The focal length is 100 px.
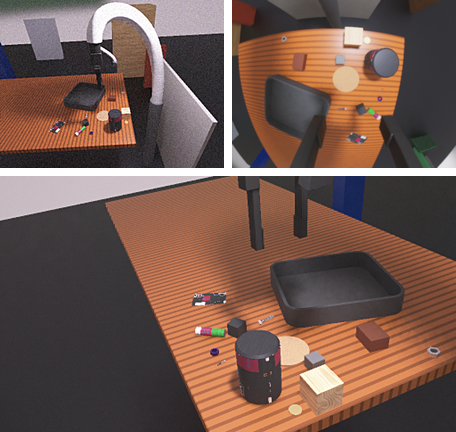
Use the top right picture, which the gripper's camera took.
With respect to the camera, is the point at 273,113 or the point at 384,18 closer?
the point at 273,113

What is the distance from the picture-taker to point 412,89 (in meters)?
1.126

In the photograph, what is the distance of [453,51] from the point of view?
945mm

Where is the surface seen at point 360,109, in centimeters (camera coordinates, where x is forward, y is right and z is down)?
(34.7, 5.8, 8.7)

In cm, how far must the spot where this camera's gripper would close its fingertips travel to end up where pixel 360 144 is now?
40.6

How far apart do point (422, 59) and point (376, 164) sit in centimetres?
203.9

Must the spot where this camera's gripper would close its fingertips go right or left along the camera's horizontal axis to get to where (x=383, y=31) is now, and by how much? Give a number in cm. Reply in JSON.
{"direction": "right", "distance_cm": 41.0}

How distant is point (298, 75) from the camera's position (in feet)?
1.139

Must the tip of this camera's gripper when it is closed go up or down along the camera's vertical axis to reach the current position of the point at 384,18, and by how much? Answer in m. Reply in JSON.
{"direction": "up", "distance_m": 0.761}

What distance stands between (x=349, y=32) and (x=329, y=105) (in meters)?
0.232

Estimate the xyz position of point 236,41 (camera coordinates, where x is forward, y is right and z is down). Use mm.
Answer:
(872, -1697, -664)

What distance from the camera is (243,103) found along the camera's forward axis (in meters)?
1.238

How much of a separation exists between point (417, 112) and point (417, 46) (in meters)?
0.929

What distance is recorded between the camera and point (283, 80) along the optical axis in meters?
0.316

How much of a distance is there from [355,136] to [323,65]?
32.9 centimetres

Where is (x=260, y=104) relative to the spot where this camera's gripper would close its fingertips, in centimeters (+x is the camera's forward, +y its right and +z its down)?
(26.7, -43.0, 5.6)

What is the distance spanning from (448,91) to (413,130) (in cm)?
93.7

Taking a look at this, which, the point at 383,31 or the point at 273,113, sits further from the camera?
the point at 383,31

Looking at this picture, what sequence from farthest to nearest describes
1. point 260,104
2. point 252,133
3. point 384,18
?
point 252,133 > point 384,18 > point 260,104

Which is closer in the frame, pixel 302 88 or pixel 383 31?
pixel 302 88

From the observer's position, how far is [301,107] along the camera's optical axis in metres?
0.379

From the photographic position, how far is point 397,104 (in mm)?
1180

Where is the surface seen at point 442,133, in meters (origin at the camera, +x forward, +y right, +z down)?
(1.412, 2.323, 1.179)

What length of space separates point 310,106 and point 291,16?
3.690ft

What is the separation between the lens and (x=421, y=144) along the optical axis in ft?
3.883

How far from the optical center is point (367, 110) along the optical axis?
366 millimetres

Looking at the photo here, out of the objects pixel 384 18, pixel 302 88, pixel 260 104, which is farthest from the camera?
pixel 384 18
